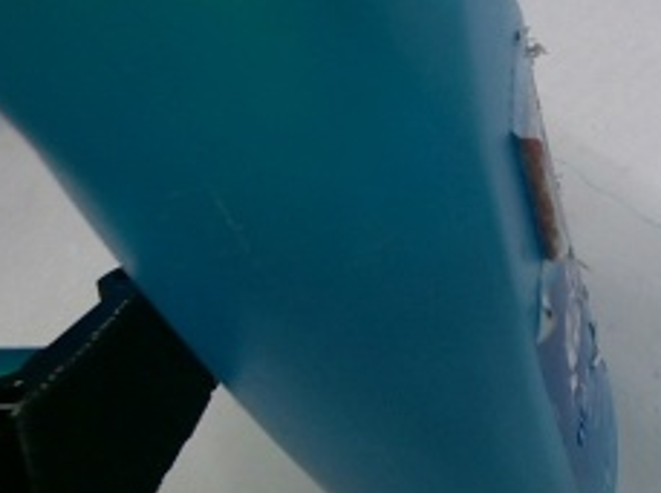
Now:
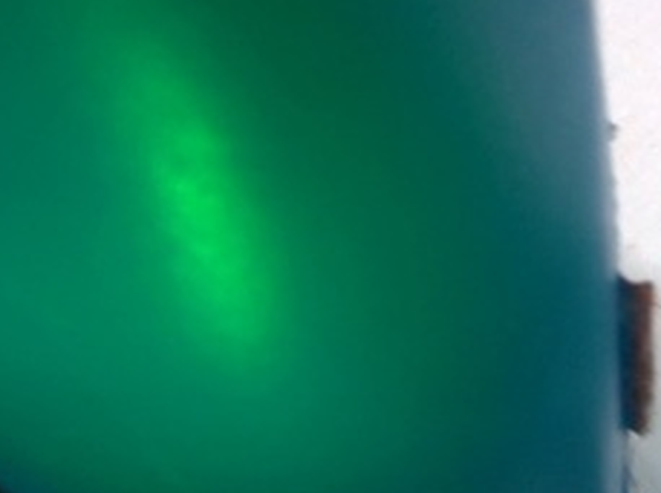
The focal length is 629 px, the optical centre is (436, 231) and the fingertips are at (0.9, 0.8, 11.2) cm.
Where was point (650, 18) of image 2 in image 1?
out of view
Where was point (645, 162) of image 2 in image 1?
[645, 91]
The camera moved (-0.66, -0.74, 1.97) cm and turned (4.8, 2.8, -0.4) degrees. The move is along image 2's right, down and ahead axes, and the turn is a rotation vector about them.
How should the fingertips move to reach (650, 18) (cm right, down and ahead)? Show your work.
Same point in image 1: out of view, so can't triangulate
Depth ≈ 28.6 cm
Right of the camera = (x - centre x) · depth / focal length = (650 - 436) · 28.6 / 629 = 9.7 cm
Down from the camera = (y - centre y) · depth / focal length = (18 - 231) · 28.6 / 629 = -9.7 cm
Offset = (right, down, depth) - fingertips = (9.7, -9.7, 28.6) - (0.9, 0.8, 11.2) = (8.8, -10.5, 17.4) cm
Would the fingertips close on that exact spot? no
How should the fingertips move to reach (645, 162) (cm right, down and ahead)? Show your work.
Same point in image 1: (645, 91)
Lens distortion: small
Without the rotation = (645, 91) rotated by (-4.8, -2.8, 0.4) degrees = (609, 148)
Shift in x = 609 - 645 = -36 px
Pixels from centre = 609 - 436 = 173 px
Depth = (focal length · move right - pixels from centre · move ahead) / shift = (629 · (-0.66) - 173 · 1.97) / (-36) = (-415.14 - 340.81) / (-36) = -755.95 / (-36) = 21.0 cm
Right of the camera = (x - centre x) · depth / focal length = (645 - 436) · 21.0 / 629 = 7.0 cm
Down from the camera = (y - centre y) · depth / focal length = (162 - 231) · 21.0 / 629 = -2.3 cm
Offset = (right, down, depth) - fingertips = (7.0, -2.3, 21.0) - (0.9, 0.8, 11.2) = (6.1, -3.1, 9.8) cm
Would the fingertips close on that exact spot? no
